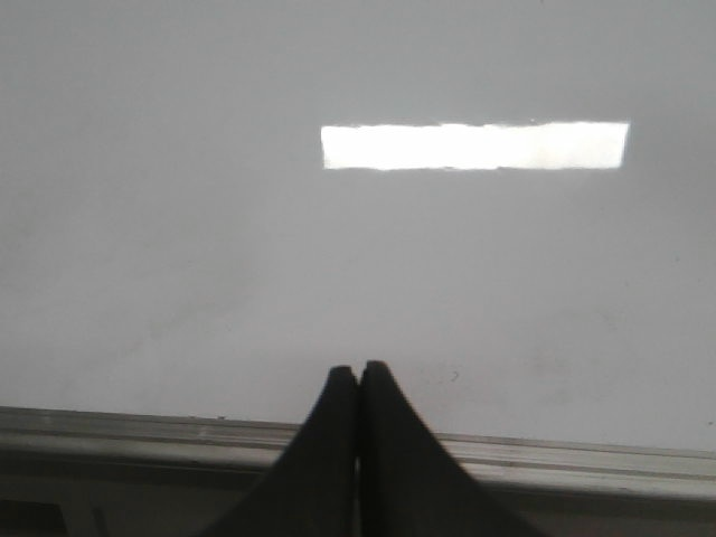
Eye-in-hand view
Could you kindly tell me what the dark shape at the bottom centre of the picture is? It appears to be the two dark, tapered fingers of the gripper, held close together.
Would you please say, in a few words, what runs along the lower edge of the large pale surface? A metallic rail or trim strip.
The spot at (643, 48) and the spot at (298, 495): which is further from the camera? The spot at (643, 48).
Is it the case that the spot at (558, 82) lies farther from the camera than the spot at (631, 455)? Yes.
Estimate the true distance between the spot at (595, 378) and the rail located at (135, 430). 208 mm.
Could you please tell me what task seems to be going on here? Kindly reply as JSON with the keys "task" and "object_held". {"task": "unclear", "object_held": null}
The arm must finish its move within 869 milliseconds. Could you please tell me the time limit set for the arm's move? The arm's move must be finished within 869 milliseconds.
